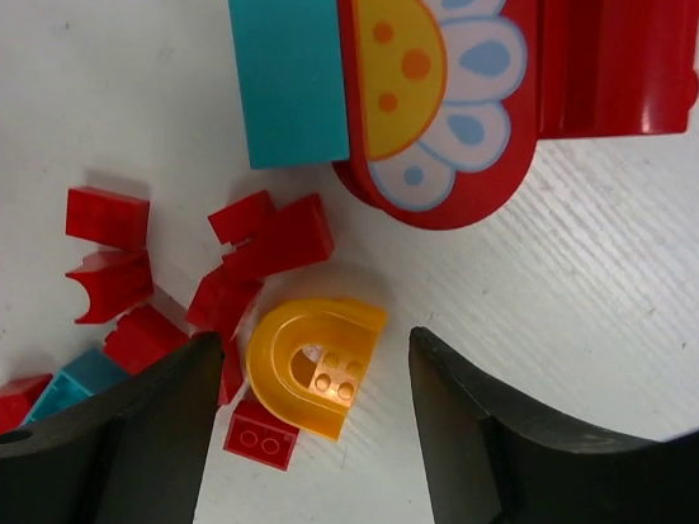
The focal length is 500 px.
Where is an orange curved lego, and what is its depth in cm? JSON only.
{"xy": [311, 395], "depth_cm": 16.3}
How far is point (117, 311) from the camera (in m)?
0.152
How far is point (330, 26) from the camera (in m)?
0.089
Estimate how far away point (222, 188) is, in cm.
16.1
